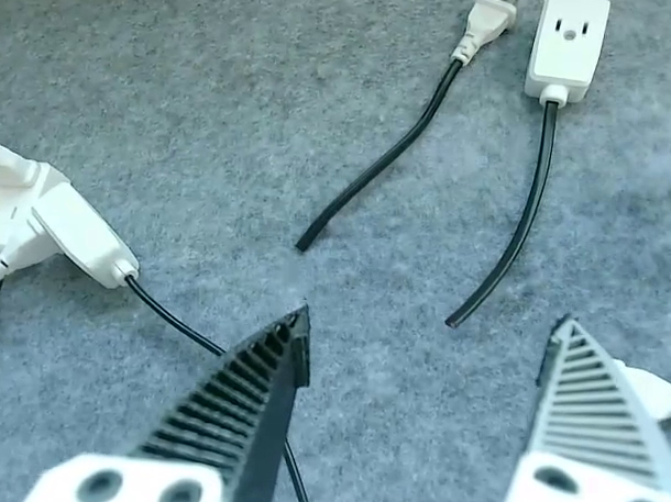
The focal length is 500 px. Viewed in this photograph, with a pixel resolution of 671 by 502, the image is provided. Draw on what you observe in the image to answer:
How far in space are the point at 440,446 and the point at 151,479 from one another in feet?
0.438

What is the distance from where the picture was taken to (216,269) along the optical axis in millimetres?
229

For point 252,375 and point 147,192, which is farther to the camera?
point 147,192

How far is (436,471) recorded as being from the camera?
0.180 m

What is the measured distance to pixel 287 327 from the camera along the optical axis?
0.120m

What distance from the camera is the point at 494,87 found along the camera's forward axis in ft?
0.804

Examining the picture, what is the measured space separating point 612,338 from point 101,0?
0.349 meters

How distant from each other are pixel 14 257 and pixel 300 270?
0.413ft

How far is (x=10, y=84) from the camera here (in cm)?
30.4

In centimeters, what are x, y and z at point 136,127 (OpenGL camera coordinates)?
(-10.9, 6.7, -27.3)

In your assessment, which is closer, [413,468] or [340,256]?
[413,468]

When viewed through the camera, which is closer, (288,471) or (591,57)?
(288,471)

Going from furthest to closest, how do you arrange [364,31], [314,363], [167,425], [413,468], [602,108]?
[364,31] > [602,108] > [314,363] > [413,468] > [167,425]

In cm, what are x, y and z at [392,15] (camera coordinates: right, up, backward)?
(3.1, 13.0, -27.6)

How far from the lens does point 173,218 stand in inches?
9.61

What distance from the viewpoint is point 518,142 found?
0.755 ft

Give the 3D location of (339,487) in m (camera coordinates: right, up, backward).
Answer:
(0.001, -0.087, -0.183)

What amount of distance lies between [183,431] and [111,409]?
0.144 m

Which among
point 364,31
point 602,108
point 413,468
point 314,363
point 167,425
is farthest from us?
point 364,31

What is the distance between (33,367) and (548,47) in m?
0.274

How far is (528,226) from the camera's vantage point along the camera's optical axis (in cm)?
20.7

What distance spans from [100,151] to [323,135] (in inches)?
4.85

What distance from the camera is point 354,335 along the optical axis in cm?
20.5
